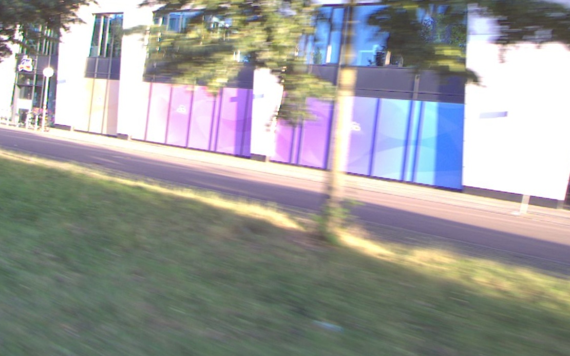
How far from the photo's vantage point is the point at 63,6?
11874 mm

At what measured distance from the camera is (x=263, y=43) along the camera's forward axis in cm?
751

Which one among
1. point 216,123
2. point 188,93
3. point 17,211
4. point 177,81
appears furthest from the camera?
point 216,123

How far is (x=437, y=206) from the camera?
46.3 ft

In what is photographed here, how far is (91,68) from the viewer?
99.9ft

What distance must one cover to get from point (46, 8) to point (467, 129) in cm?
1379

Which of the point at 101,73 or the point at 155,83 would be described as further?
the point at 101,73

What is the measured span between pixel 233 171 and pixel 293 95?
12.6m

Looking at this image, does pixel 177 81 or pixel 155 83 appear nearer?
pixel 177 81

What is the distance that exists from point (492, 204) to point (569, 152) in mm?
3200

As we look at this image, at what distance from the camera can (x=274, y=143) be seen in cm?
2296

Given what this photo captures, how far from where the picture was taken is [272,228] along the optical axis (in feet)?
23.2

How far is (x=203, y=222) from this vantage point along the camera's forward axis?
7313mm

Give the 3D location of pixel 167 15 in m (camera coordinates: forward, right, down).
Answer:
(7.61, -1.77, -2.35)

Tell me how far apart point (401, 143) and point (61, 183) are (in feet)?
44.1

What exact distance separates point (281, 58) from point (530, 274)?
153 inches

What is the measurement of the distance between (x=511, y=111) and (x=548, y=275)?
11797 millimetres

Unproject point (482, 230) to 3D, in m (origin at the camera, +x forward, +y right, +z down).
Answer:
(10.66, 4.22, 1.07)

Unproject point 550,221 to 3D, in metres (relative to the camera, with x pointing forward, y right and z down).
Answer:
(13.25, 7.07, 1.12)

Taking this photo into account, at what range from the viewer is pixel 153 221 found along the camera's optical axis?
7.04m

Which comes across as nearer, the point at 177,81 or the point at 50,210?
the point at 177,81

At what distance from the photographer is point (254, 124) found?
923 inches

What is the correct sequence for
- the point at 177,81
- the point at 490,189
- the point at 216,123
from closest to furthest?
1. the point at 177,81
2. the point at 490,189
3. the point at 216,123
